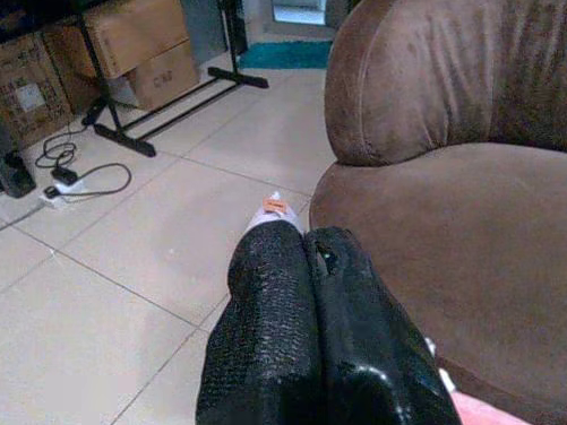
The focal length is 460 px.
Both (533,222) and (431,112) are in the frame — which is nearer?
(533,222)

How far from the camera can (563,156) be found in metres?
0.831

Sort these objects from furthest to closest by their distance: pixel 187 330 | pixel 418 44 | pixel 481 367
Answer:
pixel 187 330, pixel 418 44, pixel 481 367

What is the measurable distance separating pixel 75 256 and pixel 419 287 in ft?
3.380

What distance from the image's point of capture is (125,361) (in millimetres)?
1011

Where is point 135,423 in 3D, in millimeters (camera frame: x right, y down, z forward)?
(-291, 415, 895)

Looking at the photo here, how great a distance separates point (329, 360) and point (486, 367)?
1.850 ft

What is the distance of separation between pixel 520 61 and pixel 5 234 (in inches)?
56.92

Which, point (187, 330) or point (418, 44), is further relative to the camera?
point (187, 330)

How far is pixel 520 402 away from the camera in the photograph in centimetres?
52.9

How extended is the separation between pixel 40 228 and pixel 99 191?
221 millimetres

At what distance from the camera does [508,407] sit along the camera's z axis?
53.5cm

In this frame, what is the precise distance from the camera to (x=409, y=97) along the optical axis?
80.8cm

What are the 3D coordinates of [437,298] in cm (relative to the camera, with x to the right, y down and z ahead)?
(19.8, 11.2, 60.4)

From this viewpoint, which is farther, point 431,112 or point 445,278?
point 431,112

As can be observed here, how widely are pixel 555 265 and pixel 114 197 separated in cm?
128.0

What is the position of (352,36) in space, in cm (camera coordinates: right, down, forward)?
(11.6, -29.5, 78.1)

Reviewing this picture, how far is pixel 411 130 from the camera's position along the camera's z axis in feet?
2.738

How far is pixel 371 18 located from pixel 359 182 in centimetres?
27.4

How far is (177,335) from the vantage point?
3.456ft

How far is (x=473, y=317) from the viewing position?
0.577 m

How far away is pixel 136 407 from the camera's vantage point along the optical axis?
921 mm

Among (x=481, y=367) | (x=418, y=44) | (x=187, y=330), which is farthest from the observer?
(x=187, y=330)
